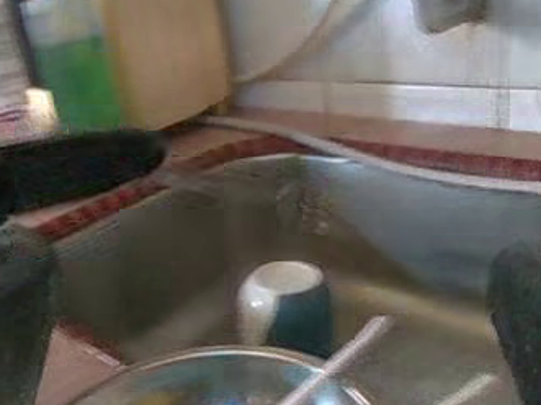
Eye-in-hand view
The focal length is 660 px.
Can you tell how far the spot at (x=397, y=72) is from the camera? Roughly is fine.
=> 0.64 m
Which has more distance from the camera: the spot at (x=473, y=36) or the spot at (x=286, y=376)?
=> the spot at (x=473, y=36)
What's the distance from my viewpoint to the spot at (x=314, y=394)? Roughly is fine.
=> 0.26 m
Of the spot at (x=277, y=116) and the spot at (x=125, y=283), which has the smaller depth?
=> the spot at (x=125, y=283)
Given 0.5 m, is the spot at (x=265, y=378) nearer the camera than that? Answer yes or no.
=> yes
